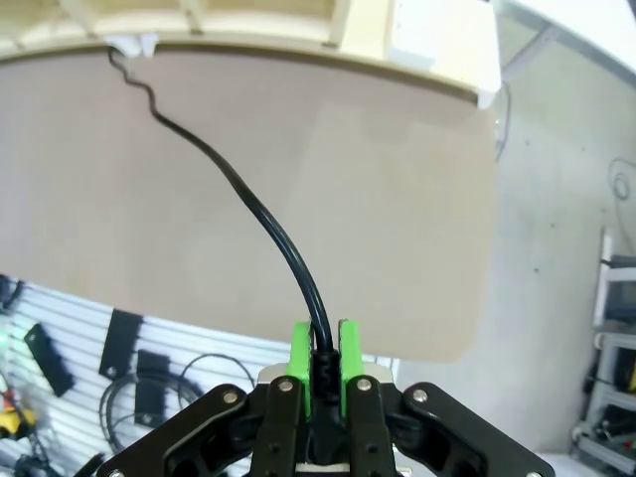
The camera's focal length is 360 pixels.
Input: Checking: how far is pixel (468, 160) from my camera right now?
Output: approximately 0.501 m
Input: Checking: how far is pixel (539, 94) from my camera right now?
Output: approximately 1.532 m
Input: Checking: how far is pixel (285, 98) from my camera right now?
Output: approximately 0.491 m
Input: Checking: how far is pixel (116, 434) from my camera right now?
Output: approximately 0.550 m
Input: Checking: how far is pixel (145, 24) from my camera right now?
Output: approximately 0.416 m
